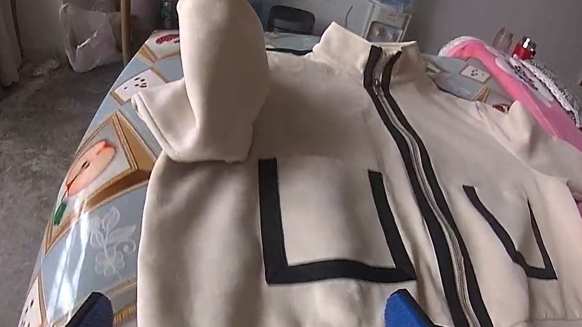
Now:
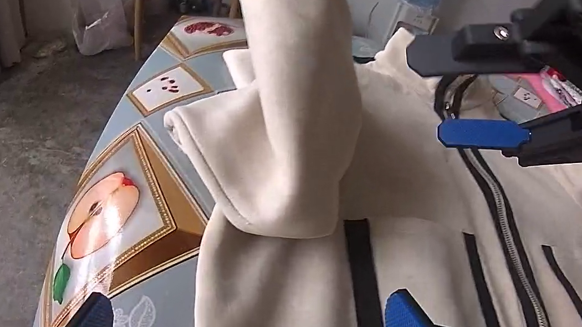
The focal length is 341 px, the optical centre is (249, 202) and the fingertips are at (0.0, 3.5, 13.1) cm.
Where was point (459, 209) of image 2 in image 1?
[368, 153]
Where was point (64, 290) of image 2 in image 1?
[61, 217]
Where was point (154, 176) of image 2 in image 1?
[125, 139]
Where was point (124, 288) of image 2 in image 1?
[101, 204]
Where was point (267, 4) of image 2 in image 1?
[188, 16]
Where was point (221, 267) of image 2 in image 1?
[163, 185]
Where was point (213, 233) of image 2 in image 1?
[159, 165]
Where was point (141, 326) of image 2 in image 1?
[109, 225]
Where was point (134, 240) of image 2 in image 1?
[109, 177]
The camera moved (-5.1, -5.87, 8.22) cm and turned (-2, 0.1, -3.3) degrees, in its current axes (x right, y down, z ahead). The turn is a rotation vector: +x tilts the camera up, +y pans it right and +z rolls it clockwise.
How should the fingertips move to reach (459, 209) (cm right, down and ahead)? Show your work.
In image 1: (368, 153)
Lens distortion: too large to triangulate
Estimated depth ≈ 24.3 cm
Right of the camera ≈ 17.4 cm
Down from the camera ≈ 0.6 cm
From the fingertips = (right, down, depth) - fingertips = (17.4, 0.6, 24.3) - (0.0, 3.5, 13.1) = (17.4, -2.9, 11.2) cm
Would closing now pinch that exact spot? no
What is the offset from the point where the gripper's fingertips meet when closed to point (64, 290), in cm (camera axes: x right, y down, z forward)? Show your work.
In image 1: (61, 217)
Lens distortion: too large to triangulate
Estimated depth ≈ 18.3 cm
Right of the camera ≈ -11.4 cm
Down from the camera ≈ 5.4 cm
From the fingertips = (right, down, depth) - fingertips = (-11.4, 5.4, 18.3) - (0.0, 3.5, 13.1) = (-11.4, 1.9, 5.2) cm
Would closing now pinch that exact spot? no
